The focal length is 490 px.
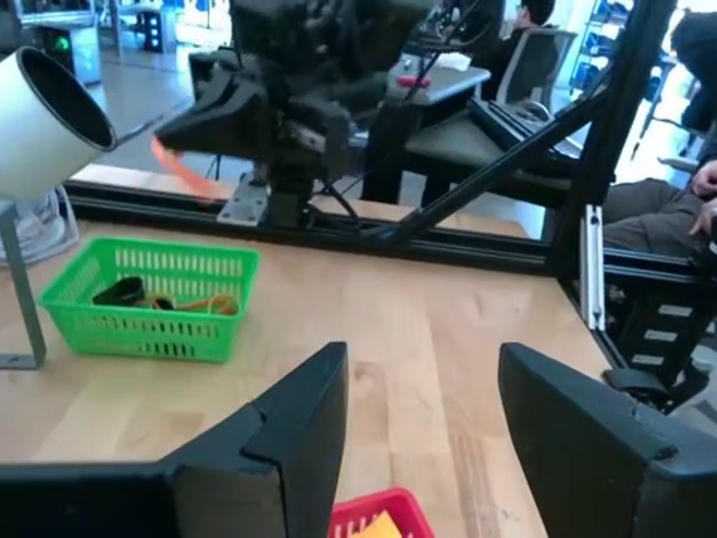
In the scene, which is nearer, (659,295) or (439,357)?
(439,357)

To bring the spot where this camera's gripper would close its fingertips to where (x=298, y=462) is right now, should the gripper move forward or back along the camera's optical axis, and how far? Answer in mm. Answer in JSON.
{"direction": "back", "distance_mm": 43}

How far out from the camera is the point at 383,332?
480 millimetres

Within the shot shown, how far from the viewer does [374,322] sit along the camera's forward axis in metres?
0.493

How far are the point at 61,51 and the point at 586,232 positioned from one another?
4.807 metres

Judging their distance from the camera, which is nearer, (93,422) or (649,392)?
(93,422)

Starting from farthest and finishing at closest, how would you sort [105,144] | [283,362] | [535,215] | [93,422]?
[535,215] → [105,144] → [283,362] → [93,422]

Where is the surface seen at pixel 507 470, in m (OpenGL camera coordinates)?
(0.110, -0.149, -0.350)

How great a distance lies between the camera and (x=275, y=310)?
491 millimetres

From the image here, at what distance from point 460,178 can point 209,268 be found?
0.513m

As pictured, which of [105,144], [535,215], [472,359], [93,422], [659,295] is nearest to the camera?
[93,422]

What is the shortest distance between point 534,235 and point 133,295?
567mm

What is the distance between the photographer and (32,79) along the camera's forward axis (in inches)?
18.32

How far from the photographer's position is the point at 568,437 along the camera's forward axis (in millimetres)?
74

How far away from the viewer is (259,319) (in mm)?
473

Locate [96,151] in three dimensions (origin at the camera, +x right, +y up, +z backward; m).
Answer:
(-0.251, 0.112, -0.474)

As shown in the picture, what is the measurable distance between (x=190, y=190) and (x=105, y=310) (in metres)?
0.361

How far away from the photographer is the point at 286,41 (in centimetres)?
35.1

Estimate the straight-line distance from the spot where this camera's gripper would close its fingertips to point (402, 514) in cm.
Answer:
18.4

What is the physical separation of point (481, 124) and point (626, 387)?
723 mm

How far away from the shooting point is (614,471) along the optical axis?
0.062m

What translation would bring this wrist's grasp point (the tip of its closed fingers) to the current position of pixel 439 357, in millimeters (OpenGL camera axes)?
(62, -64, -346)

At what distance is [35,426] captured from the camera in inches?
13.27

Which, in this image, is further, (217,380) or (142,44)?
(142,44)

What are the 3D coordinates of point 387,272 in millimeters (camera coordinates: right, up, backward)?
(36, -5, -584)

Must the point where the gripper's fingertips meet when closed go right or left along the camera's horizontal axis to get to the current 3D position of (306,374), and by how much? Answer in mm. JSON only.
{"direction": "left", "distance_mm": 25}

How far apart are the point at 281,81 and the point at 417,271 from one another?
30.0 centimetres
